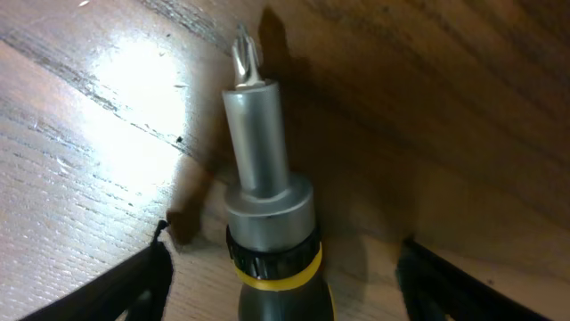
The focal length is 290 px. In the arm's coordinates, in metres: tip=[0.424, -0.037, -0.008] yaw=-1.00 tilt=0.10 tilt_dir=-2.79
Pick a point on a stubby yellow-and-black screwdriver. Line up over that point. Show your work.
Stubby yellow-and-black screwdriver: pixel (273, 237)
Where the gripper would land: (282, 253)
Gap right in the picture: about -0.001 m
Gap up in the picture: about 0.029 m
Picture right, in the arm's axes = (cos(yaw), sin(yaw)) = (cos(-1.00), sin(-1.00)) = (0.540, -0.841)
Picture up, in the arm's axes = (-sin(yaw), cos(yaw)) = (0.841, 0.540)
Move = gap right * picture right + gap up * picture up = -0.001 * (0.540, -0.841) + 0.029 * (0.841, 0.540) = (0.024, 0.017) m
Goal = tip + move = (0.424, -0.037) + (0.024, 0.017) = (0.448, -0.020) m
Distance to move = sqrt(0.024^2 + 0.017^2) = 0.029 m
Lined up before moving (within 0.02 m)? 0.029 >= 0.02, so no
